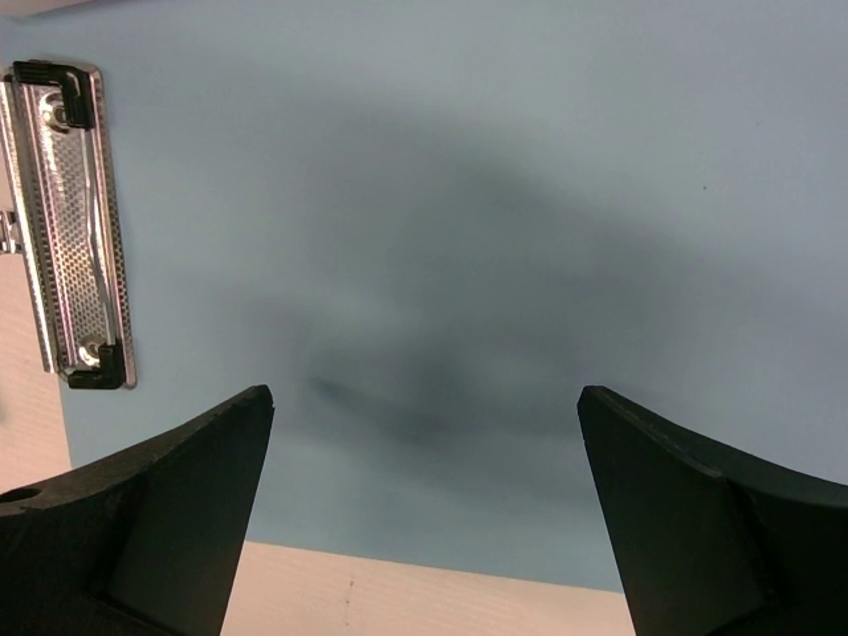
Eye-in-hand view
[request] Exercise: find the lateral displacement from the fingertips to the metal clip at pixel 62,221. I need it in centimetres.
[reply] Left 10.8 cm
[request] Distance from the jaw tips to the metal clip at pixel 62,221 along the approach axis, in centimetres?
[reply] Roughly 4.5 cm
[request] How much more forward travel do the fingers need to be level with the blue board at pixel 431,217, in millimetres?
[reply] Roughly 40 mm
